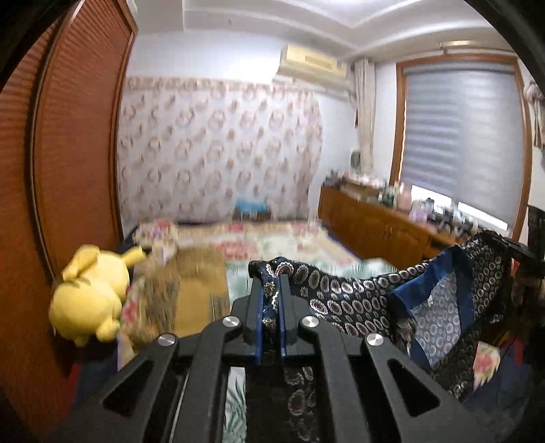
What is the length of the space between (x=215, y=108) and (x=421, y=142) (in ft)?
6.811

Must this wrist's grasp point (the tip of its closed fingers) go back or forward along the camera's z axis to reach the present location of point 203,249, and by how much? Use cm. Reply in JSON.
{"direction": "forward", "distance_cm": 36.5}

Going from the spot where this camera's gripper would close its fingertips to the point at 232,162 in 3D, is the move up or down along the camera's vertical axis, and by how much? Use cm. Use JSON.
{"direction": "up", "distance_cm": 69.2}

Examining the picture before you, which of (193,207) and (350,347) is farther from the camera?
(193,207)

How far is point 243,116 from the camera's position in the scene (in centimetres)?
192.8

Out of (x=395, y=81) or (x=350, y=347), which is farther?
(x=395, y=81)

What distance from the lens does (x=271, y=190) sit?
2.293 metres

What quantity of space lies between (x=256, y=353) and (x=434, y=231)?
1.648m

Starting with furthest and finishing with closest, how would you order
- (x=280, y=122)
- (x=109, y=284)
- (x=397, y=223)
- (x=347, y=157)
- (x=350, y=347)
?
(x=347, y=157)
(x=280, y=122)
(x=397, y=223)
(x=109, y=284)
(x=350, y=347)

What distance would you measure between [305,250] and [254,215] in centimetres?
91.4

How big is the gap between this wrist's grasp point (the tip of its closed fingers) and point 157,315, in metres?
0.285

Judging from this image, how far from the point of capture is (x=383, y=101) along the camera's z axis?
5.898 ft

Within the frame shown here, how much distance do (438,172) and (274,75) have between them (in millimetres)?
1935

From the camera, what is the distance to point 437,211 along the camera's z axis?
1.356 metres

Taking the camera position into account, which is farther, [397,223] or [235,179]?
[235,179]

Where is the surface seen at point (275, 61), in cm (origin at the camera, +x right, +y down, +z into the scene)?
(4.9, -180.1, 177.4)

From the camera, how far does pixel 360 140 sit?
84.91 inches

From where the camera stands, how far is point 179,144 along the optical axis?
5.956ft

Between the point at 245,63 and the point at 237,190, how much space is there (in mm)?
1421

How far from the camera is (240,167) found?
211.7 centimetres

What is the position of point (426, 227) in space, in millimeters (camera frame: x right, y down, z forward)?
(1152, 13, 1237)

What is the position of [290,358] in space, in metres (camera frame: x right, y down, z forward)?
(0.007, 0.047, 0.064)

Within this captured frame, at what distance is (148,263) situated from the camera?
35.53 inches

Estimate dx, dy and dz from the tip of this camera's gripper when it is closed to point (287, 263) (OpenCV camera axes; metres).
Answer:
(0.012, -0.010, 0.006)

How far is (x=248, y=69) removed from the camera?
1.737 meters

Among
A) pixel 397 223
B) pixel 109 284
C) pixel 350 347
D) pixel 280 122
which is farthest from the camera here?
pixel 280 122

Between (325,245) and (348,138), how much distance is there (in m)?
1.689
